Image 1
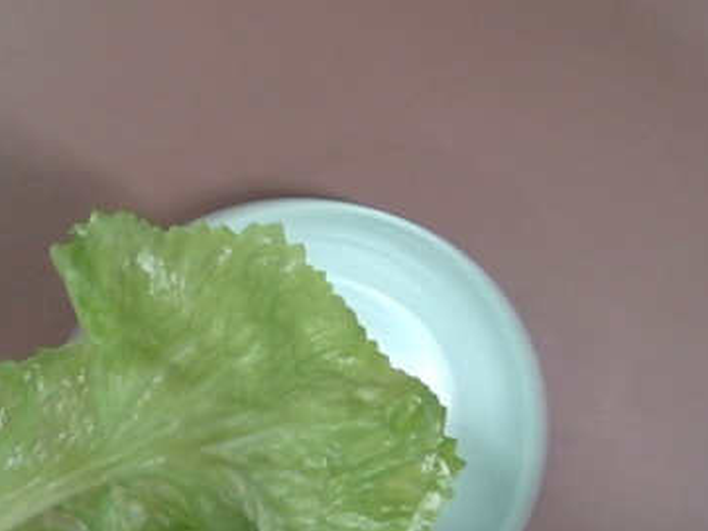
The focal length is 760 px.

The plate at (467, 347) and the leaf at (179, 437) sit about 198 millimetres from each other.
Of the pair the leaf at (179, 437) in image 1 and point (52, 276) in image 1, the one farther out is point (52, 276) in image 1.
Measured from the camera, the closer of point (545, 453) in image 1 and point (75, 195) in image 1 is point (75, 195) in image 1.
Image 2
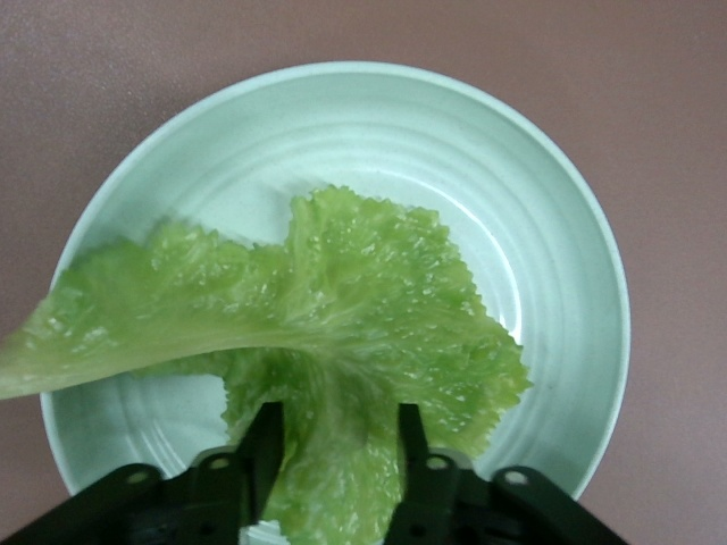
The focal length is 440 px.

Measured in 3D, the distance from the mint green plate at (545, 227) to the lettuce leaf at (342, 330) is 86 millimetres.
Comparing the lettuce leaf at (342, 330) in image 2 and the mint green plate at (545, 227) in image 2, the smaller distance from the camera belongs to the lettuce leaf.
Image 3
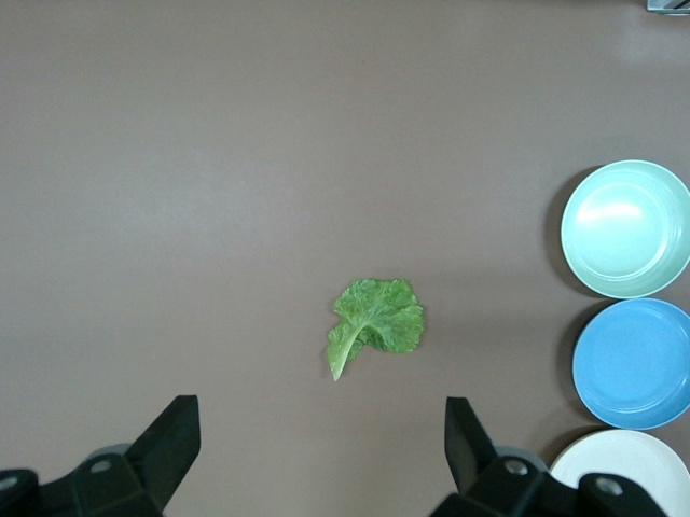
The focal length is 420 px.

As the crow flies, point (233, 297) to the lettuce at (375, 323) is 213 millimetres.
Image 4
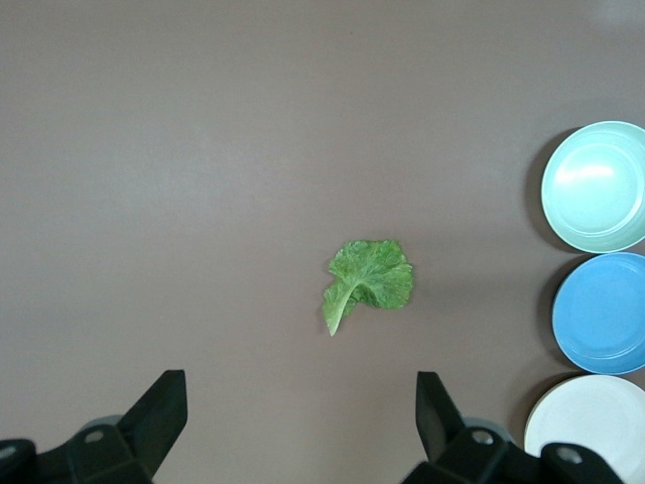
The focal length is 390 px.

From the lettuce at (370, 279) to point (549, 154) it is 343 millimetres.
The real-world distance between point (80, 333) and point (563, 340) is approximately 782 millimetres.
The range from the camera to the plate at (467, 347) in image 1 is 329 millimetres.
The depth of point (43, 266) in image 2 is 149 millimetres.
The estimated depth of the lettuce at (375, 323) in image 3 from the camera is 603 millimetres.
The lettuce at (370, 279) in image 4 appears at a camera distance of 606 millimetres.
